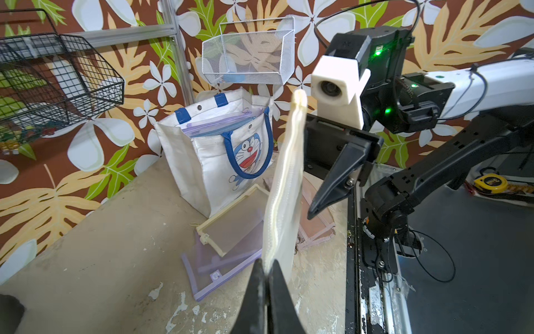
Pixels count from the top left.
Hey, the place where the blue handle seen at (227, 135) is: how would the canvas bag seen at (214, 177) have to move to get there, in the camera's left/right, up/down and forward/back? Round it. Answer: Right by 4 cm; up by 9 cm; back by 6 cm
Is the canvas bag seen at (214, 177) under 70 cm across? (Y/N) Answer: Y
